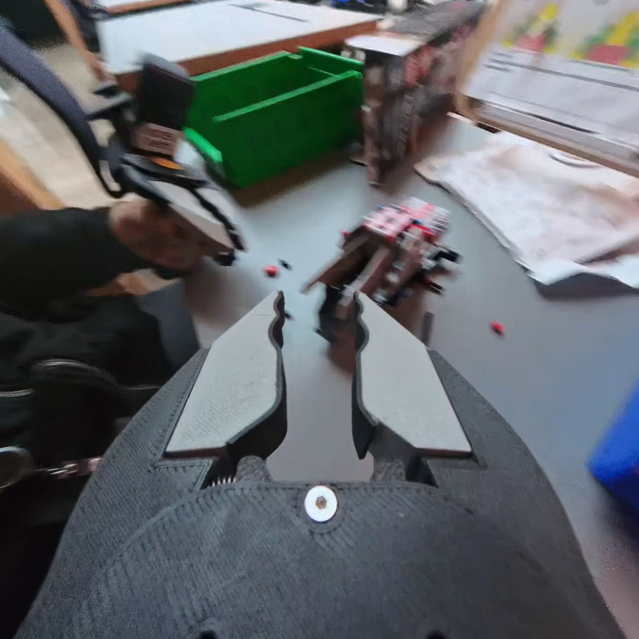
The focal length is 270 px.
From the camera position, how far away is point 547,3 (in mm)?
319

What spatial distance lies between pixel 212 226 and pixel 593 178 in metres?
0.449

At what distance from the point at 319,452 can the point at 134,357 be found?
0.749 ft

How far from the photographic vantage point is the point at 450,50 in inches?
16.45

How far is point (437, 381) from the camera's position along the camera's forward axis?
81 mm

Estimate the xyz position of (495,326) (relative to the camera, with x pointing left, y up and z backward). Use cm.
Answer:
(-16.8, -0.7, -25.7)

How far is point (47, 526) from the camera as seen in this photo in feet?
0.657

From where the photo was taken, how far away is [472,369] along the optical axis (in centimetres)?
23.9

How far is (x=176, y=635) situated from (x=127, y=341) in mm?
320

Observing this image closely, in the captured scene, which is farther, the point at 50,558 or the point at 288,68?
the point at 288,68

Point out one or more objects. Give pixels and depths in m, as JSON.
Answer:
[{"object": "blurred lego model", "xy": [387, 256], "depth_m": 0.215}, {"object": "green bin", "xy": [276, 114], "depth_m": 0.394}, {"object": "grey table", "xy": [518, 397], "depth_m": 0.222}]

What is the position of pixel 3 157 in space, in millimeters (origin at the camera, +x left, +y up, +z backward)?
(849, 434, -719)

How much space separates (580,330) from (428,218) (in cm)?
17.9

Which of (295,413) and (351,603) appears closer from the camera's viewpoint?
(351,603)

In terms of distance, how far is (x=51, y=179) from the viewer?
2068 millimetres

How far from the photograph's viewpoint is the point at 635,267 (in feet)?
0.904

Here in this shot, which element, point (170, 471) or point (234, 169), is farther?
point (234, 169)

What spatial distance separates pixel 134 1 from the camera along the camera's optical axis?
1.982m
